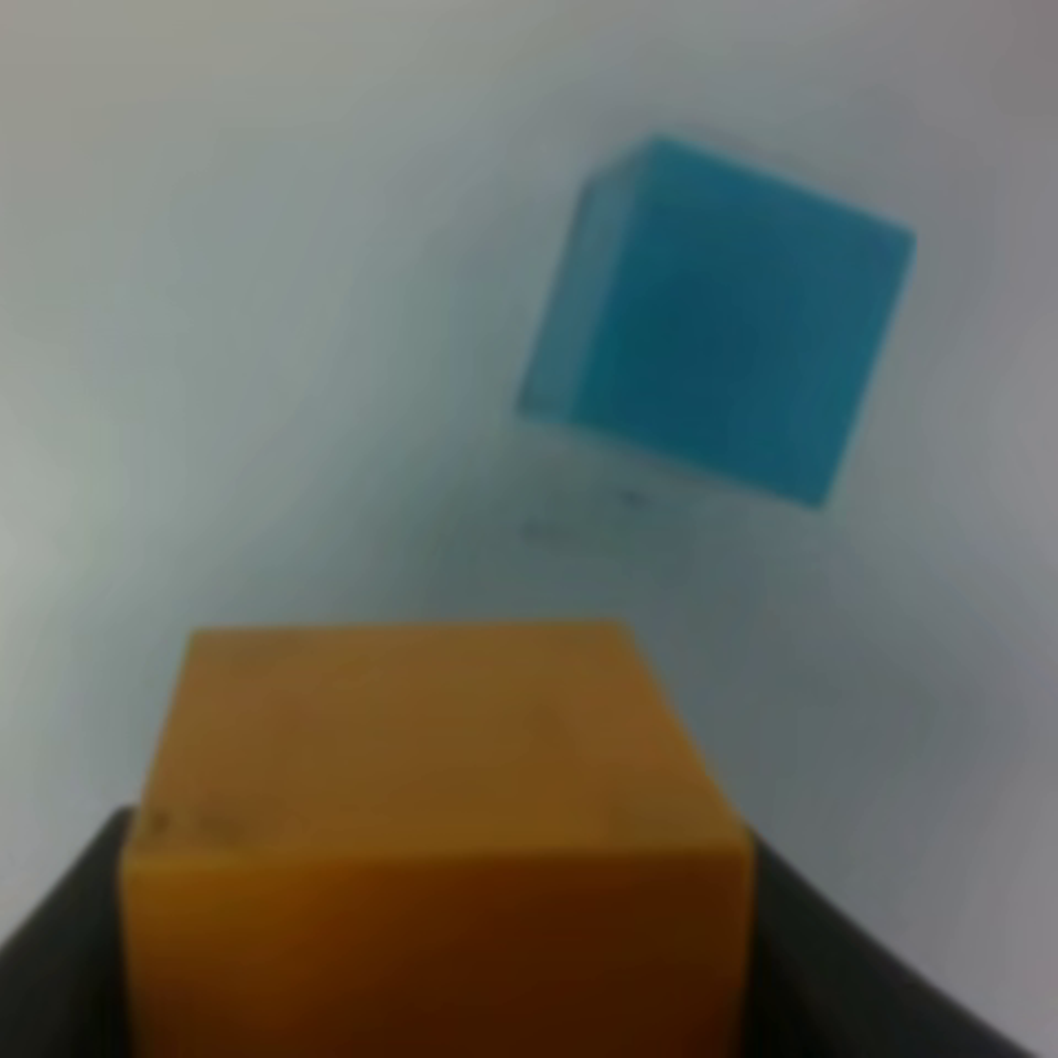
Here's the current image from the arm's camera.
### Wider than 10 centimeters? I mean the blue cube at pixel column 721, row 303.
No

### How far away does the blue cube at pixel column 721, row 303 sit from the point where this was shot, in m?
~0.192 meters

